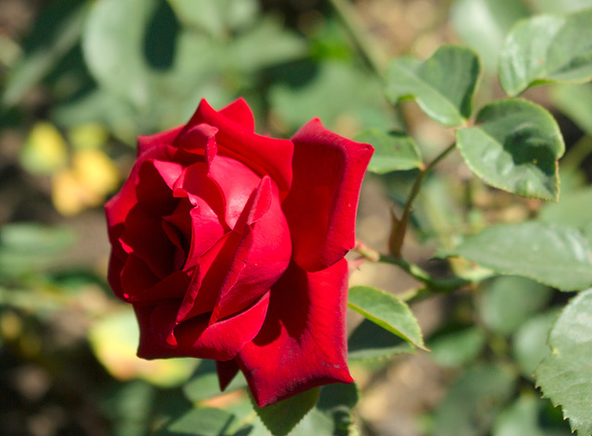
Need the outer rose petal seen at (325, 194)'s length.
4.1 cm.

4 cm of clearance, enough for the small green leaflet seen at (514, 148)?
Yes.

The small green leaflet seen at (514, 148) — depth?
23.0 cm.

